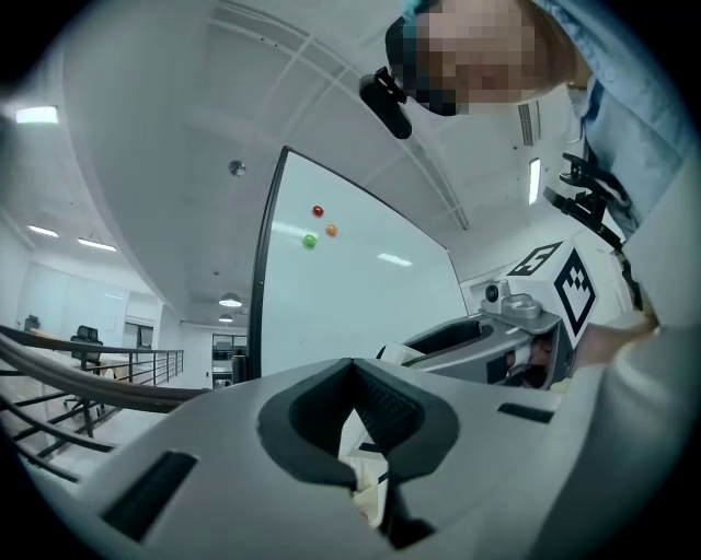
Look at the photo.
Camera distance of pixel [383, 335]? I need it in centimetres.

~38.9 cm

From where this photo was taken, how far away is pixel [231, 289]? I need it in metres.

~3.873 m

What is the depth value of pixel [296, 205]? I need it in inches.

~14.0 in

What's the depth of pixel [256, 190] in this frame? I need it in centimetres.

~216.5 cm

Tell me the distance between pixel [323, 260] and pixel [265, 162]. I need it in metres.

~2.424 m

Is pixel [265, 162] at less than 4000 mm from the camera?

yes

